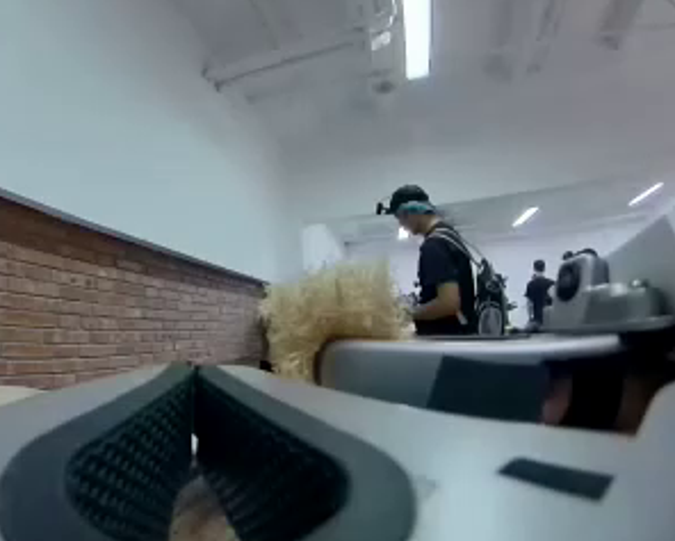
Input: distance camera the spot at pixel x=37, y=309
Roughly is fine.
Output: About 1.0 m.
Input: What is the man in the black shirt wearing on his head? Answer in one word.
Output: Cap
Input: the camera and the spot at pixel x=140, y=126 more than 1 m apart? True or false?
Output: True.
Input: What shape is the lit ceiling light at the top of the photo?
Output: A long, thin rectangle
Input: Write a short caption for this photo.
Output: Person working in a bright white room
